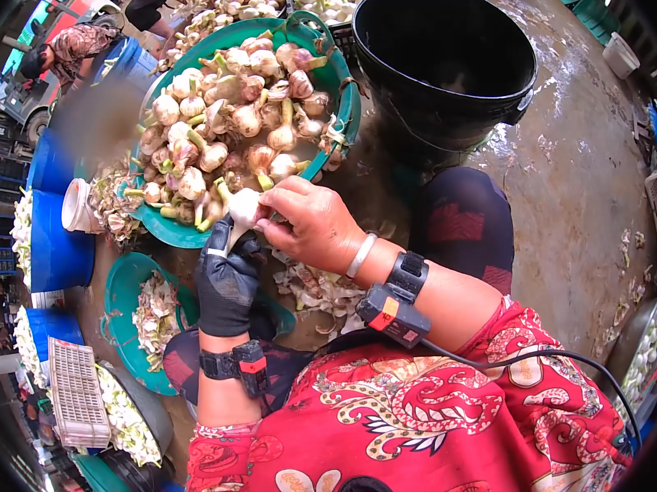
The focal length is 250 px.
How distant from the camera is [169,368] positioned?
33.5 cm

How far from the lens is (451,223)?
0.261 m

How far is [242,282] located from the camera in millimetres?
294

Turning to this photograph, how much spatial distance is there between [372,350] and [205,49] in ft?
2.418

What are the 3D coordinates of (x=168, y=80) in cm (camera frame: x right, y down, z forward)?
(-41.4, -42.9, 44.7)

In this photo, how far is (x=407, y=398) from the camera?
0.174 m

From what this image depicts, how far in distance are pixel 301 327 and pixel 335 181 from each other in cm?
46.0

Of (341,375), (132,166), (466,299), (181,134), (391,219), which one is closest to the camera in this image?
(466,299)

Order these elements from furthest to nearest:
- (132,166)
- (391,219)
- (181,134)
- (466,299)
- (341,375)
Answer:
1. (391,219)
2. (132,166)
3. (181,134)
4. (341,375)
5. (466,299)

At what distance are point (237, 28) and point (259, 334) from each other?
734 millimetres

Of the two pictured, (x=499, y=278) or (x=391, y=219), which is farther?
(x=391, y=219)

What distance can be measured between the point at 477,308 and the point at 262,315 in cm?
49.6

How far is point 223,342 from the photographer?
0.886 feet

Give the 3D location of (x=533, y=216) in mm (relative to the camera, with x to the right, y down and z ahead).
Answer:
(644, -86, 592)

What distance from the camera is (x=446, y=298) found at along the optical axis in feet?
0.746

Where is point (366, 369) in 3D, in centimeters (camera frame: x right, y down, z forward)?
(4.1, 13.1, 24.3)

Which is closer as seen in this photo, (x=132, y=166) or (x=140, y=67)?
(x=132, y=166)

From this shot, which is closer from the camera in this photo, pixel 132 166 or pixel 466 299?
pixel 466 299

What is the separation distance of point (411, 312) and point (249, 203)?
204 mm

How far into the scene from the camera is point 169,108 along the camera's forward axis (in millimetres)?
365

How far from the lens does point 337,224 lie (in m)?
0.235

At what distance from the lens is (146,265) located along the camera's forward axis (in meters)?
0.797

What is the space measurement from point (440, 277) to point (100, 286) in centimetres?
165.7
